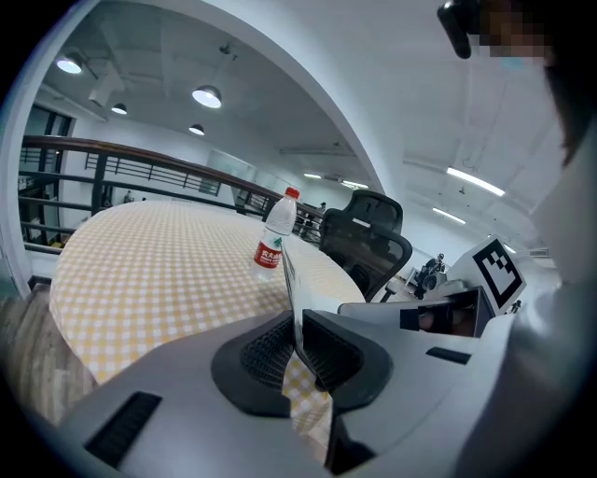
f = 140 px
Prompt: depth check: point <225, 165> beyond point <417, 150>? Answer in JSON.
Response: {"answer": true}

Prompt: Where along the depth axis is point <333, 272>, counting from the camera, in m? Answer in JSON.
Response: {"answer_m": 0.58}

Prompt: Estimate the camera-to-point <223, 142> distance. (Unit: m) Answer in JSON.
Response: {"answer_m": 3.96}

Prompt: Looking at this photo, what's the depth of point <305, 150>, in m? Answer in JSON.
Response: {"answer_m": 4.48}

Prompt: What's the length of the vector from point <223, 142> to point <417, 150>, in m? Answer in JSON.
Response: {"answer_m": 5.78}

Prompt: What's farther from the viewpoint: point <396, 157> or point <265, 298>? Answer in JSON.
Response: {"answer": "point <396, 157>"}

